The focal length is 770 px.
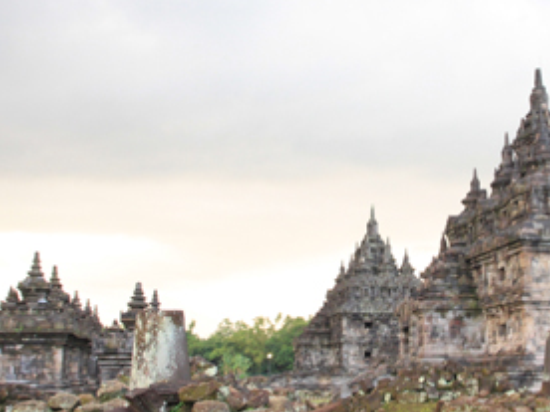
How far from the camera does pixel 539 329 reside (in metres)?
24.5

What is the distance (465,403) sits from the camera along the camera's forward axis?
13.5 m

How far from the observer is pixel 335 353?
4298 cm

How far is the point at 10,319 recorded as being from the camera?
2359 centimetres

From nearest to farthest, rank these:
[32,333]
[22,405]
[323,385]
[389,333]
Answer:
[22,405], [32,333], [323,385], [389,333]

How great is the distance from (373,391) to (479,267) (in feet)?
38.2

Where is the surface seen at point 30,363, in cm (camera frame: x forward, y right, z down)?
(2358, -702, 462)

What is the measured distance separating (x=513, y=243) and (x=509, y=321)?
271 centimetres

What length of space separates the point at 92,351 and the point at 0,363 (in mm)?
4808

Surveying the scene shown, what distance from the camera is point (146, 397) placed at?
5455 millimetres

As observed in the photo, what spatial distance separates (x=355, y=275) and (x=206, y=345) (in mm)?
36261

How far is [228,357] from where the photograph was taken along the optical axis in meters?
72.6

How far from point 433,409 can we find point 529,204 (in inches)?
500

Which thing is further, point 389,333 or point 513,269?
point 389,333

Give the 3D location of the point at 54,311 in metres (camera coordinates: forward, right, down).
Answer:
(23.94, -6.45, 3.16)

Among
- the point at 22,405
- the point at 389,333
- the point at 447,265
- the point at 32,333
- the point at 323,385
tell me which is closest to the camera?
the point at 22,405

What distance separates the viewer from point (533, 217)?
25.6 meters

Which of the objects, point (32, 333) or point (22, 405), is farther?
point (32, 333)

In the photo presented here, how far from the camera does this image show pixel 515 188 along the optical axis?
27876mm

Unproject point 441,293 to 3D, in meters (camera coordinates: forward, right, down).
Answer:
(27.50, 6.11, 3.23)

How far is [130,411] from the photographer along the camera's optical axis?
5551mm

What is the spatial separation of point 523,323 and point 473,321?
2753mm

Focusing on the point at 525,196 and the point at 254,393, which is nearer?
the point at 254,393
